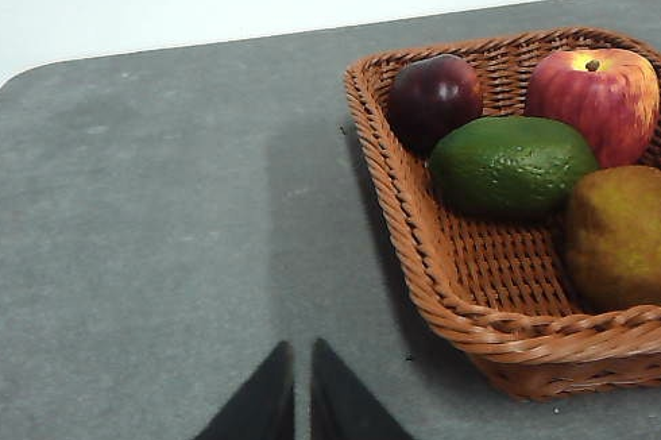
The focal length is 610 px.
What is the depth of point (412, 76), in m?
0.389
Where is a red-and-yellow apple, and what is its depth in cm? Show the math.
Pixel: (596, 89)
Endpoints: (545, 58), (652, 133)
Size in pixels = √((652 − 545)² + (133 − 58)²) = 131 px
Actual size ≈ 7.0 cm
Depth = focal length × actual size ÷ size in pixels = 610 × 7.0 ÷ 131 = 32.6 cm
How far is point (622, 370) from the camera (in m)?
0.237
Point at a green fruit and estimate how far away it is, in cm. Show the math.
Pixel: (503, 166)
Endpoints: (512, 116), (512, 219)
Size in pixels = 219 − 116 = 103 px
Actual size ≈ 5.5 cm
Depth = focal length × actual size ÷ size in pixels = 610 × 5.5 ÷ 103 = 32.6 cm
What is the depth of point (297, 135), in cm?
47.9
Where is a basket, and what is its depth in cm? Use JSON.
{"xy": [489, 284], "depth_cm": 30.0}
